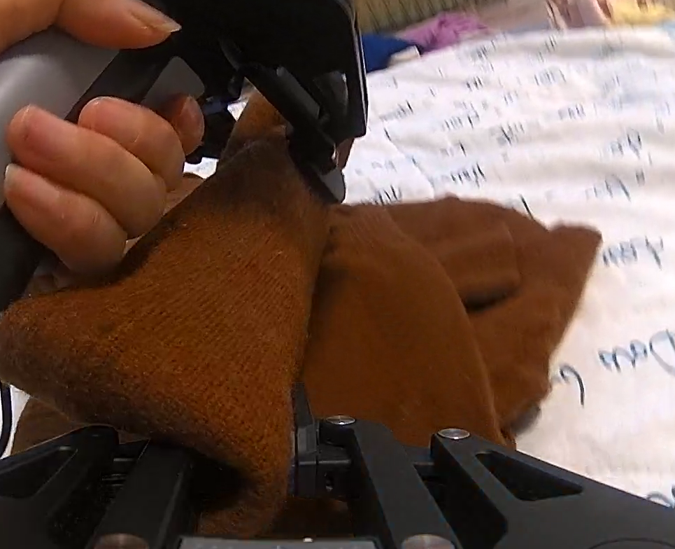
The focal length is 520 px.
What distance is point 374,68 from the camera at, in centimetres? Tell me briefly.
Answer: The range from the camera to point 374,68 is 103.9 centimetres.
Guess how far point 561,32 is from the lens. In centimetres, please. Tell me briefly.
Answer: Point 561,32 has a depth from the camera of 57.0 centimetres.
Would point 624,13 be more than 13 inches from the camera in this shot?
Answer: Yep
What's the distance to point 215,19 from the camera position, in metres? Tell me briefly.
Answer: The range from the camera to point 215,19 is 0.145 metres.
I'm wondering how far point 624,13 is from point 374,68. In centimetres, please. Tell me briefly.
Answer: The distance from point 374,68 to point 624,13 is 56.2 centimetres.
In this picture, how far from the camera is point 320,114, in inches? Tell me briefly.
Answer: Measured from the camera, point 320,114 is 7.9 inches away.
